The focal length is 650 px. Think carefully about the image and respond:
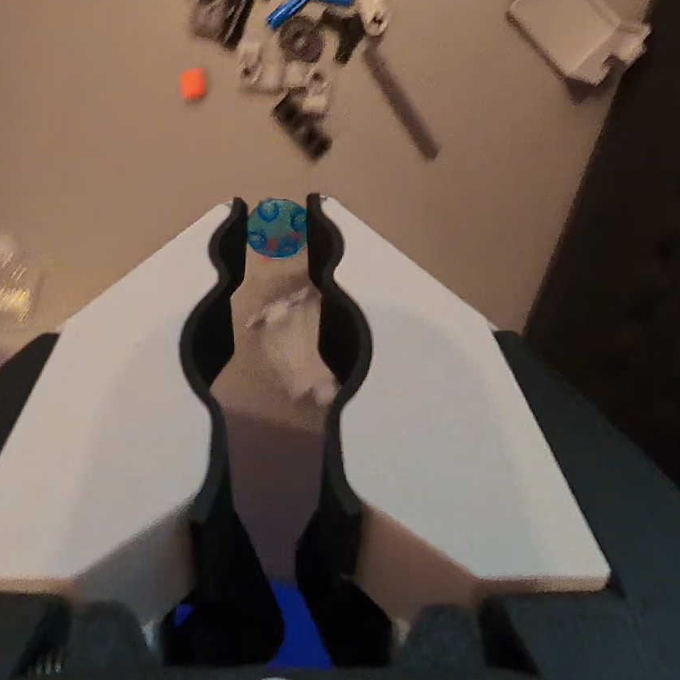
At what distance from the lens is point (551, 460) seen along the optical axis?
0.080 m

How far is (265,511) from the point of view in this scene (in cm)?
26.7

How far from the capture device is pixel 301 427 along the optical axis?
0.845 ft

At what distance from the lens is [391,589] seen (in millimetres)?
74

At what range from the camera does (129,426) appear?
0.258ft

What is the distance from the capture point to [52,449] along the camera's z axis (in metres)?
0.075

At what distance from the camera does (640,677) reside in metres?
0.062

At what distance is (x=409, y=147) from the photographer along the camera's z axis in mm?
230
